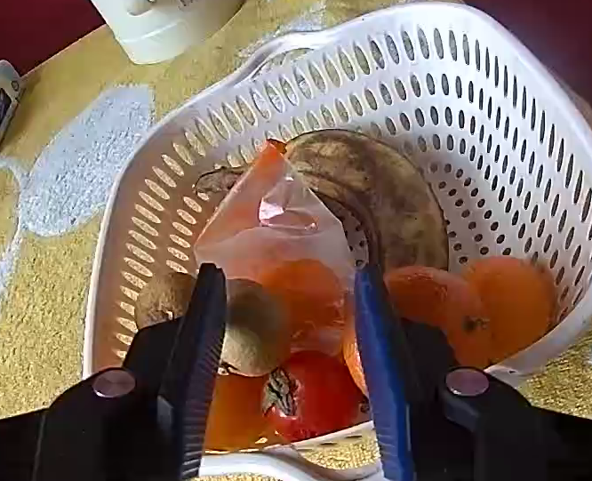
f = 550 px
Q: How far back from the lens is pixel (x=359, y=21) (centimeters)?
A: approximately 21.1cm
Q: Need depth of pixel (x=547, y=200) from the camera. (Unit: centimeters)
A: approximately 16.7cm
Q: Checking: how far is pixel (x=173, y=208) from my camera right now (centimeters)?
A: approximately 23.4cm
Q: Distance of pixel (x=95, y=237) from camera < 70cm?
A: yep
